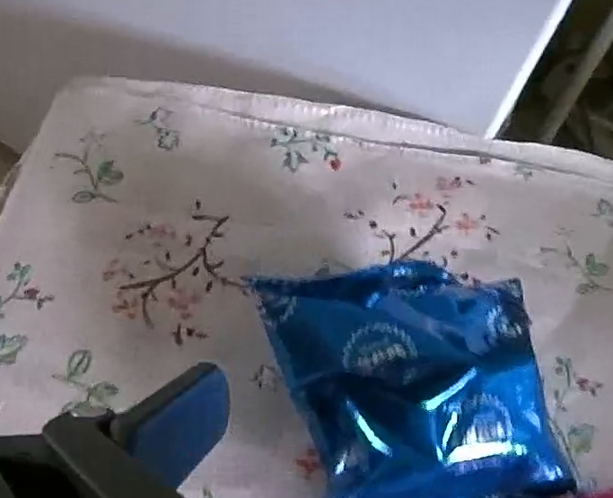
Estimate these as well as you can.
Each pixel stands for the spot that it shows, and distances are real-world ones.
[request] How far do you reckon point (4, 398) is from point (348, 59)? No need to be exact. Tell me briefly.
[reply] The Euclidean distance from point (4, 398) to point (348, 59) measures 19 centimetres.
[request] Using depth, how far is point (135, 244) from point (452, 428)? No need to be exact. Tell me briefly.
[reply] Going straight from point (135, 244) to point (452, 428) covers 13 centimetres.
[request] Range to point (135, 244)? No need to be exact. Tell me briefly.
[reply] Point (135, 244) sits 24 centimetres from the camera.
